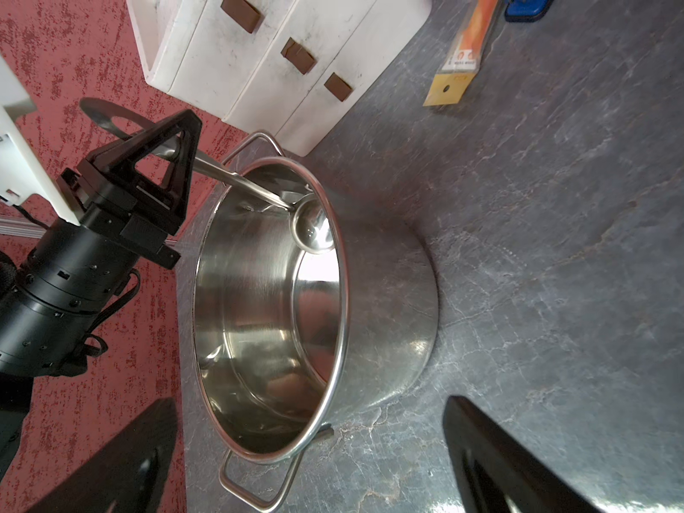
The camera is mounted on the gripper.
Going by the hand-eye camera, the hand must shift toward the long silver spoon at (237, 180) up.
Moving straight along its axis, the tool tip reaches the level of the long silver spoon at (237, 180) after 0.229 m.
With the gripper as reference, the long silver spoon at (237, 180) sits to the left.
